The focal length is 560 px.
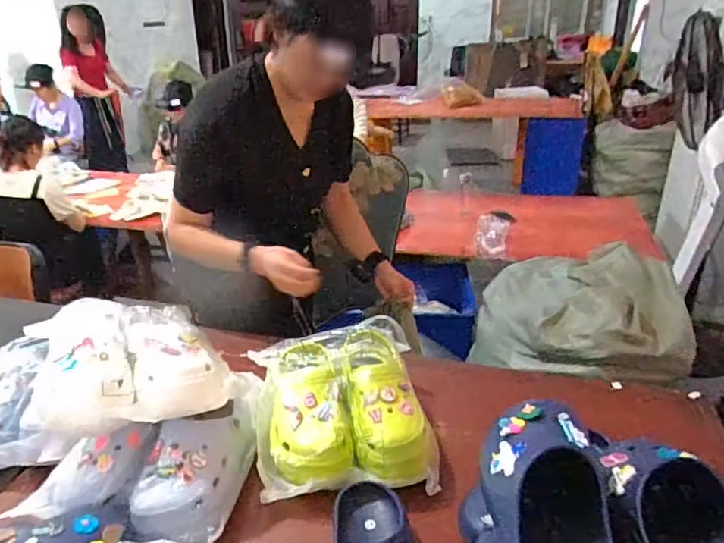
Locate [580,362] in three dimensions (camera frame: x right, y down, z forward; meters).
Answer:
(0.570, 0.238, 1.511)

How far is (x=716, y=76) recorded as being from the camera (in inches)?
71.50

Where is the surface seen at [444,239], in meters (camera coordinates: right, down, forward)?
(0.339, -0.134, 2.347)

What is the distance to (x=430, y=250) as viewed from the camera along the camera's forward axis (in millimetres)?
2377

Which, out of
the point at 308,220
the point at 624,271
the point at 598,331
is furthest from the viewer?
the point at 624,271

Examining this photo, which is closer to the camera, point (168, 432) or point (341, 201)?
point (168, 432)

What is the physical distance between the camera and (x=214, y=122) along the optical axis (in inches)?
42.86

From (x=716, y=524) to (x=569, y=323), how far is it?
1049 mm

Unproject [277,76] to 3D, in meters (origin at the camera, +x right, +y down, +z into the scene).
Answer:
(-0.167, -0.384, 1.084)

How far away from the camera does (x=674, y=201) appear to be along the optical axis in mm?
2256

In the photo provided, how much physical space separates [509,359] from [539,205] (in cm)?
98.5

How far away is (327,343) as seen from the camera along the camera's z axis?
887 mm

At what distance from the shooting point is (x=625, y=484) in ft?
1.934

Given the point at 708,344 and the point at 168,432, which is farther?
the point at 708,344

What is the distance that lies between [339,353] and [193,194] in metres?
0.486

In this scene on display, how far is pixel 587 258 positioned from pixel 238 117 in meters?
1.195

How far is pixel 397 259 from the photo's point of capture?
96.70 inches

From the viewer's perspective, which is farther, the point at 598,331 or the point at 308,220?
the point at 598,331

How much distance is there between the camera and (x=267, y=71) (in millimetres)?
1088

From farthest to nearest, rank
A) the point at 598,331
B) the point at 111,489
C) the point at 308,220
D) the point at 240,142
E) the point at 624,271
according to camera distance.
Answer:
the point at 624,271 → the point at 598,331 → the point at 308,220 → the point at 240,142 → the point at 111,489

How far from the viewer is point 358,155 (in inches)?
66.57

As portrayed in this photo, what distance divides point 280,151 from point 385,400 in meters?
0.615

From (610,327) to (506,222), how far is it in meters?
0.839
